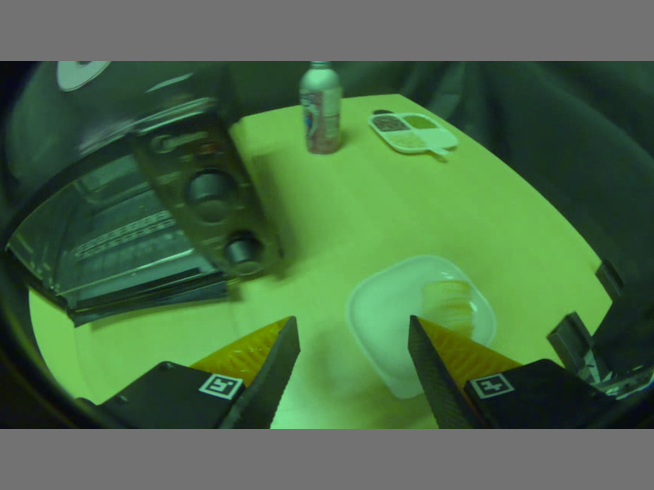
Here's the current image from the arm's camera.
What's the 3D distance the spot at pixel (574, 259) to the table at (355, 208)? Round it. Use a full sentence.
Between the spot at pixel (574, 259) and the table at (355, 208), the distance is 37 cm.
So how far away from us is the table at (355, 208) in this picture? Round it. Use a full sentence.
The camera sees the table at (355, 208) at a depth of 33 cm.
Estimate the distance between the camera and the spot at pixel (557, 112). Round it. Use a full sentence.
The z-distance from the camera to the spot at pixel (557, 112) is 37 cm.
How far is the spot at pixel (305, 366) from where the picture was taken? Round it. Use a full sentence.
From the viewpoint of this photo, the spot at pixel (305, 366) is 22 cm away.
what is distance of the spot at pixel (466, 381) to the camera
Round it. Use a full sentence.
The estimated depth of the spot at pixel (466, 381) from the camera is 7 cm.
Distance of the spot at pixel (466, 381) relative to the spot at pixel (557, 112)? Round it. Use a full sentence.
The segment joining the spot at pixel (557, 112) and the spot at pixel (466, 381) has a length of 81 cm.
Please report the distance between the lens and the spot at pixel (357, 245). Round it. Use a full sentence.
The z-distance from the camera to the spot at pixel (357, 245) is 30 cm.
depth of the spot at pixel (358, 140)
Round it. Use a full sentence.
The z-distance from the camera to the spot at pixel (358, 140) is 44 cm.
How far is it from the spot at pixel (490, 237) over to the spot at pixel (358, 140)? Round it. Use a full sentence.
Between the spot at pixel (490, 237) and the spot at pixel (358, 140), the distance is 31 cm.
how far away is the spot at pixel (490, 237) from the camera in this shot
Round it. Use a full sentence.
Relative to the camera, the spot at pixel (490, 237) sits at a depth of 29 cm.
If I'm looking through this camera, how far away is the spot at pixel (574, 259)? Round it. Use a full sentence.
Seen from the camera, the spot at pixel (574, 259) lies at a depth of 25 cm.
